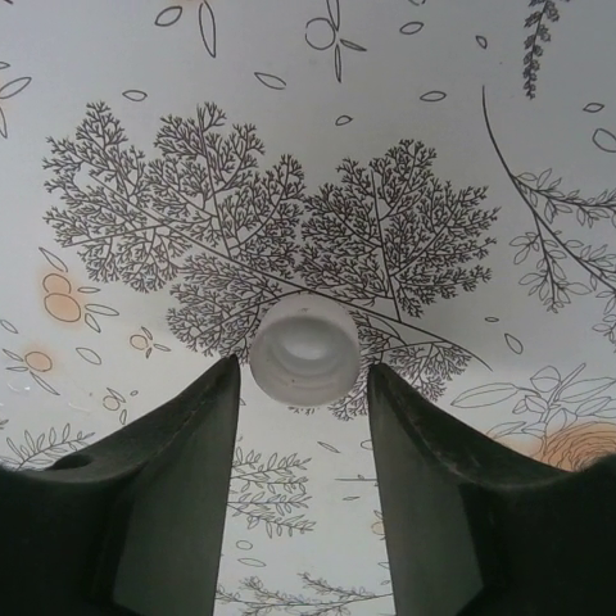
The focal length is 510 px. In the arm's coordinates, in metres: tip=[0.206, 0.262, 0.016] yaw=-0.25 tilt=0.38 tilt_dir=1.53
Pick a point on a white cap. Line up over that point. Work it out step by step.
White cap: pixel (303, 349)
Spot straight below the gripper: (303, 370)
Error right in the image ≈ -0.001 m
Error up in the image ≈ 0.007 m
Image right, in the arm's axes = (cos(yaw), sin(yaw)) = (cos(-0.25), sin(-0.25)) = (0.969, -0.247)
Image up, in the arm's axes = (-sin(yaw), cos(yaw)) = (0.247, 0.969)
Move = error right × image right + error up × image up = -0.001 × (0.969, -0.247) + 0.007 × (0.247, 0.969) = (0.001, 0.007) m
New position = tip + move = (0.206, 0.262) + (0.001, 0.007) = (0.207, 0.269) m
Distance to move = √(0.001² + 0.007²) = 0.007 m
Lined up before moving (within 0.02 m)? 0.007 < 0.02, so yes
